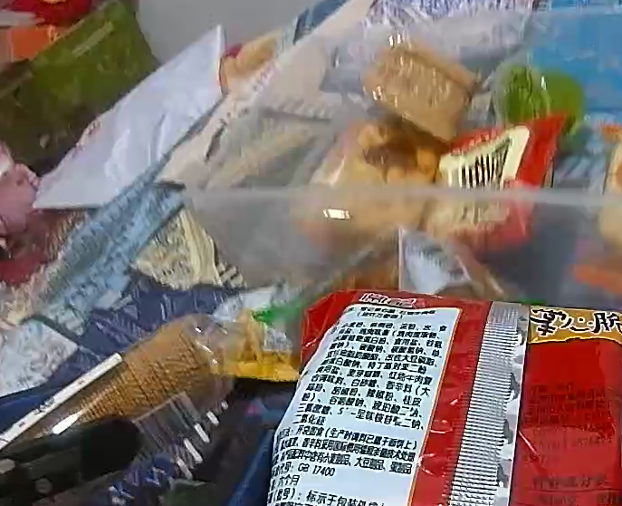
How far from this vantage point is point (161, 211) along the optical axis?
45.1 centimetres

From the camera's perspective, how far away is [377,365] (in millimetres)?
110

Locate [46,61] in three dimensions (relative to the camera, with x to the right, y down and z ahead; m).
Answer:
(-0.754, -0.530, 1.372)

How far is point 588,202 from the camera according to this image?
0.565 feet

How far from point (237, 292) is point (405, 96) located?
0.502ft

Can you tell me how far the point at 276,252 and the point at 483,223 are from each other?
125 millimetres

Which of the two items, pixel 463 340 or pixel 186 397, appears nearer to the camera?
pixel 463 340

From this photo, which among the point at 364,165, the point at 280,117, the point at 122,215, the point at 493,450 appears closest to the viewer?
the point at 493,450

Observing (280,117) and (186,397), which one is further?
(280,117)

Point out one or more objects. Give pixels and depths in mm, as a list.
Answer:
- green box (75, 80): 1466 mm

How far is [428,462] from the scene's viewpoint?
88 mm

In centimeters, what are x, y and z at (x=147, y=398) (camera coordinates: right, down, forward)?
(-5.7, 4.7, 18.1)

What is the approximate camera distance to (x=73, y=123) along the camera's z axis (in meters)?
1.218

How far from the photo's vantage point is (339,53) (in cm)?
47.3

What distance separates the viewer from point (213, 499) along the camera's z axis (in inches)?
3.47

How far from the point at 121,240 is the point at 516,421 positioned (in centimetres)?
45.4

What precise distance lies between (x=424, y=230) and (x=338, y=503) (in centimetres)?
15.3

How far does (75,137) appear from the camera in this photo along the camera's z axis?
3.996 ft
